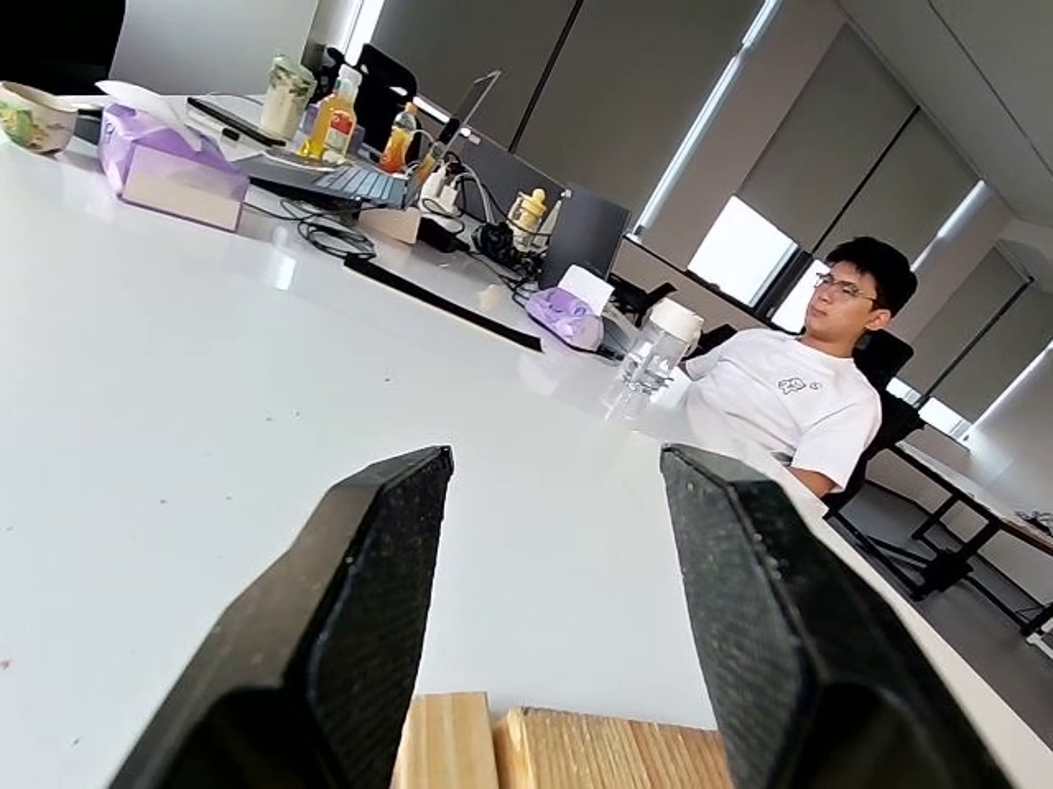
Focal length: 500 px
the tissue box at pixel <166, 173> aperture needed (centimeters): 8.0
